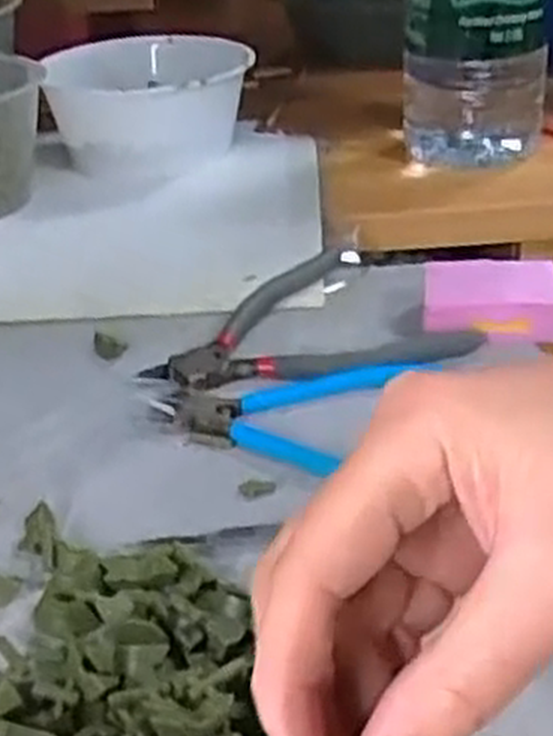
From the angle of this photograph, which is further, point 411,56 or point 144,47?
point 144,47

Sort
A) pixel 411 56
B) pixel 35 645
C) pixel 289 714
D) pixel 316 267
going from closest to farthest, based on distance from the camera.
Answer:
pixel 289 714 → pixel 35 645 → pixel 316 267 → pixel 411 56

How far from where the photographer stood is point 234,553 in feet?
1.440

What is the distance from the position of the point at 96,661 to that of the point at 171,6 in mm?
775

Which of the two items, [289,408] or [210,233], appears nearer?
[289,408]

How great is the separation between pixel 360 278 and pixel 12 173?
26.8 centimetres

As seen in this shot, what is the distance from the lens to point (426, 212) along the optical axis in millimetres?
731

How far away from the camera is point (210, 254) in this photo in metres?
0.692

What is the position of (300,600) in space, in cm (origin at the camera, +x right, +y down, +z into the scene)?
(0.5, 5.1, 23.0)

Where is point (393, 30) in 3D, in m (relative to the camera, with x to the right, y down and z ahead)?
(0.111, -0.320, 1.019)

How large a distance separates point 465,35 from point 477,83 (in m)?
0.039

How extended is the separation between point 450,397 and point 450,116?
629mm

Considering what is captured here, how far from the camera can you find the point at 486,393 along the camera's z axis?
239 millimetres

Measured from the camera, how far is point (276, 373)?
556 millimetres

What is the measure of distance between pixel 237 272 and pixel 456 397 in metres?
0.449

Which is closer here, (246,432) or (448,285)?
(246,432)

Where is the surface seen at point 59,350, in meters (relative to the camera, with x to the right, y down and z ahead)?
(-0.125, -0.010, 0.607)

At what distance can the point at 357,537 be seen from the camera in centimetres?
23.1

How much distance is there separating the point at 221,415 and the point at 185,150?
33.4cm

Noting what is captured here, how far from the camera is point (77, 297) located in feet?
2.176

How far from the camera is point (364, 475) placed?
23.3cm

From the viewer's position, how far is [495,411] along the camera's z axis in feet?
0.777

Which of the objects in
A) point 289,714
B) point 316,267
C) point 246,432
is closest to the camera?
point 289,714
